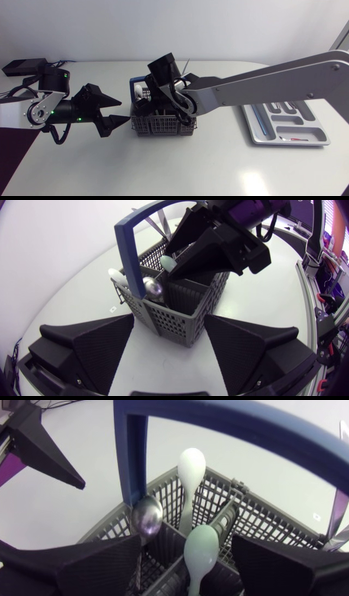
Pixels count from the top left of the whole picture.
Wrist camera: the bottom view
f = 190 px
Q1. what is distance of pixel (x=181, y=428) to the camera
Report lengths in centimetres. Digits only.
A1. 46.8

Q2. Quick one: depth of the pale green spoon @ (x=200, y=555)? Report lengths in centimetres. Digits only.
A2. 11.3

Q3. How far from the camera would you say the white spoon @ (x=191, y=468) is? Report lengths in centimetres. Digits only.
A3. 16.9

